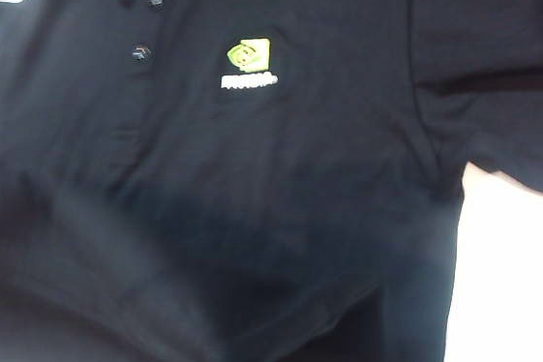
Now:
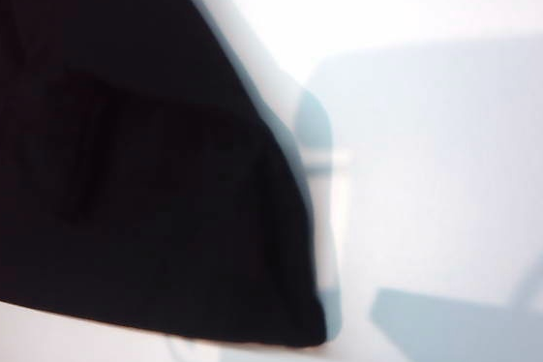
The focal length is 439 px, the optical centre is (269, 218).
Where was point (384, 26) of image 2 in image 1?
[490, 361]
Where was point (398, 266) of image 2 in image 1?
out of view
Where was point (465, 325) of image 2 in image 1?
out of view
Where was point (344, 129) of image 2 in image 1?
out of view
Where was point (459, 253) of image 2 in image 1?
out of view
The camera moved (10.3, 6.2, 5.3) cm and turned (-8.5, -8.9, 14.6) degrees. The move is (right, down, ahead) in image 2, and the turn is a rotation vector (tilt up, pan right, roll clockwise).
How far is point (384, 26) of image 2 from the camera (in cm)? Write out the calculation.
Match in image 1: (490, 361)
Lens distortion: small
Corrected for the turn = (490, 361) rotated by (8.5, 8.9, -14.6) degrees = (599, 230)
Disparity in x = 599 - 384 = 215 px
Pixels from centre = 599 - 269 = 330 px
Depth = (focal length · move right - pixels from centre · move ahead) / disparity = (439 · 10.3 - 330 · 5.3) / 215 = (4521.7 - 1749) / 215 = 2772.7 / 215 = 12.9 cm
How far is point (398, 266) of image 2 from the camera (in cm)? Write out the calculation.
Match in image 1: out of view, so can't triangulate
Depth by eye ≈ 13.4 cm
